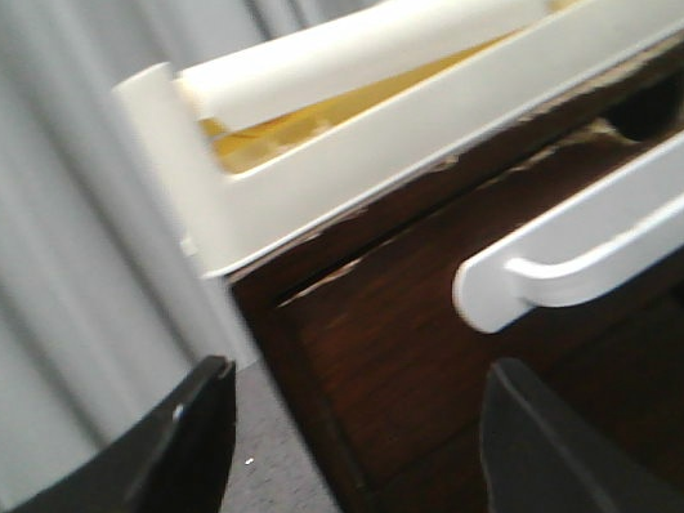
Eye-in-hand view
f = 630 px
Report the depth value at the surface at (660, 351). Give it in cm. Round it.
I'd say 26 centimeters.
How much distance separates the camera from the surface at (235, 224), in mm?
213 millimeters from the camera.
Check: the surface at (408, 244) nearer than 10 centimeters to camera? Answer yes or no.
No
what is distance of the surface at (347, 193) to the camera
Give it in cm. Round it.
Estimated at 22 centimeters.
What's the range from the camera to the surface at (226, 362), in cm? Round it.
The camera is 11 centimeters from the surface at (226, 362).
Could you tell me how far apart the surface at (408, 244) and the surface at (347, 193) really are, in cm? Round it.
Around 3 centimeters, point to point.
